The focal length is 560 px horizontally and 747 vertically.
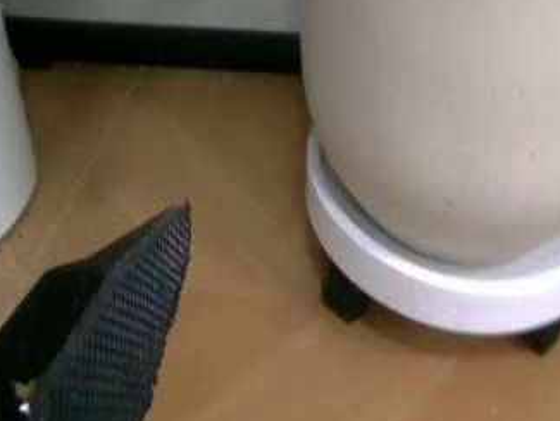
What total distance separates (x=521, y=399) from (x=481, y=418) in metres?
0.053

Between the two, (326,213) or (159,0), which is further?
(159,0)

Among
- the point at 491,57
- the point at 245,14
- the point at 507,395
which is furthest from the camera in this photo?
the point at 245,14

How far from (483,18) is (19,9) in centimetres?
92.9

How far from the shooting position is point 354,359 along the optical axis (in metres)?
0.648

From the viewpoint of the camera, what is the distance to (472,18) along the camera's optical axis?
0.437m

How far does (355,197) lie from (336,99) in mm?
92

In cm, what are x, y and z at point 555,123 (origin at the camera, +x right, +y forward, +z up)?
(24.6, 46.5, 5.8)

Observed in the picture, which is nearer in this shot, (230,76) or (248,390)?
(248,390)

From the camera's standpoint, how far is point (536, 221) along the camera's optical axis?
51.9cm

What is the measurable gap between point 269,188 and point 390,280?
306 mm

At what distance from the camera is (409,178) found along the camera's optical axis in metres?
0.533

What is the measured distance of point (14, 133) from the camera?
2.676ft

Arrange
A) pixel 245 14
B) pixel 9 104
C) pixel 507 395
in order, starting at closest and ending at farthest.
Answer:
1. pixel 507 395
2. pixel 9 104
3. pixel 245 14

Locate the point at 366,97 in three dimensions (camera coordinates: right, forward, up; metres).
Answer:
(0.084, 0.532, 0.081)

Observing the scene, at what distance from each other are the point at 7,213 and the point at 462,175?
2.011 ft

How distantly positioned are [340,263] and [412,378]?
13.0cm

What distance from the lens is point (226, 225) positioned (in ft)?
2.669

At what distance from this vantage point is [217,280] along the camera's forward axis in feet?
2.439

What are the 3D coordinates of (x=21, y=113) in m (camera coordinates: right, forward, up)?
(-0.353, 0.840, 0.101)

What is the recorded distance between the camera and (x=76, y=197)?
866 mm

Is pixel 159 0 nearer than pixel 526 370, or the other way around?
pixel 526 370

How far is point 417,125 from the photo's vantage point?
50.1 centimetres
